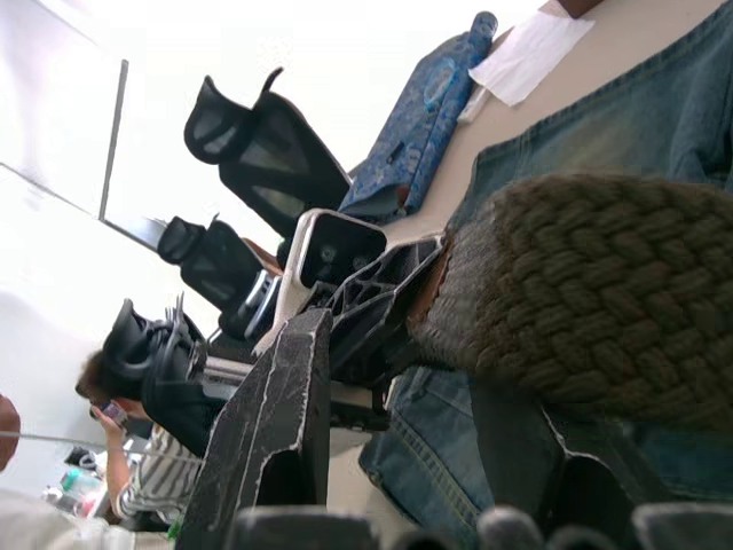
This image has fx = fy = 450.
**From this vantage point, how far off is the point at <583, 418> (m)? Digits only.**
0.062

**What's the depth of the point at <596, 319> in this frame (m)? Digits only.**
0.060

**Which is nearer to the camera, would you say: the point at <459, 414> or the braided strap seen at <596, 287>?**
braided strap seen at <596, 287>

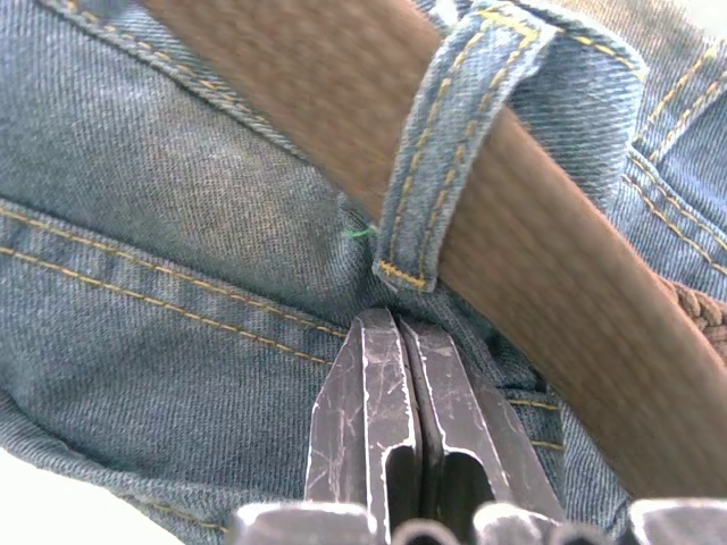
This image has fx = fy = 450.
**From this vantage point, how far off is the strap seen at <545, 296> (m)? Digits only.**
0.084

**What's the depth of the point at <250, 453> in this frame (m)? Digits only.**
0.088

**Which is nearer to the camera, would you say: the point at <300, 320> or the point at <517, 75>?**
point at <517, 75>

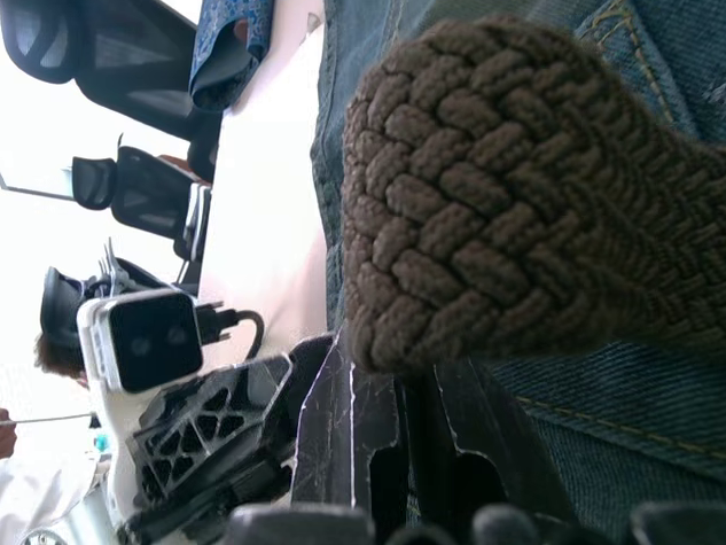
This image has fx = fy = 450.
**From this vantage point, how far off is the point at <570, 368> (m)? Digits only.**
0.108

**What's the depth of the braided belt seen at <512, 191> in this frame (m)? Digits only.**
0.060

**Which is nearer to the camera, would you say: the point at <449, 173> or the point at <296, 363>?**
point at <449, 173>

